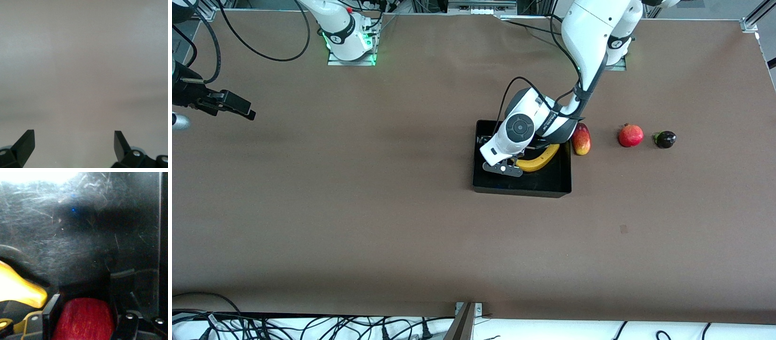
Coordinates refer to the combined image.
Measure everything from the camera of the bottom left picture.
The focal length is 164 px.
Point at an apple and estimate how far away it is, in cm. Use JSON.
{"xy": [83, 320], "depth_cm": 12.1}
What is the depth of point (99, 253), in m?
0.162
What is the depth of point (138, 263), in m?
0.171
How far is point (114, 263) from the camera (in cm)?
16.8
